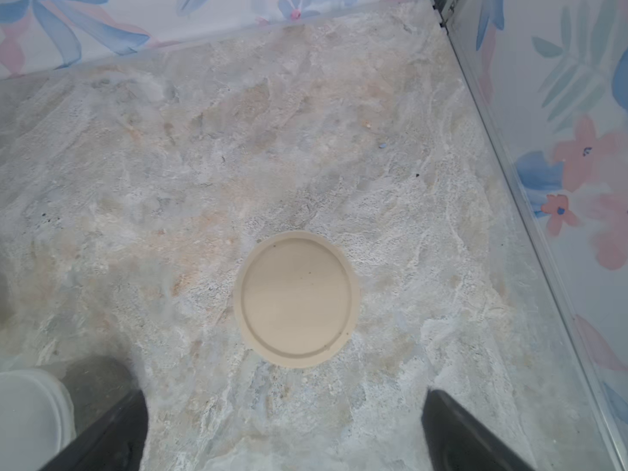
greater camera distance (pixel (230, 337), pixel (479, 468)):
pixel (230, 337)
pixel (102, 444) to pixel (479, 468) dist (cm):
9.2
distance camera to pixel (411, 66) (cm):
38.3
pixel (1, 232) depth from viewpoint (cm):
29.8
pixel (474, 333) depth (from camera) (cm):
31.0
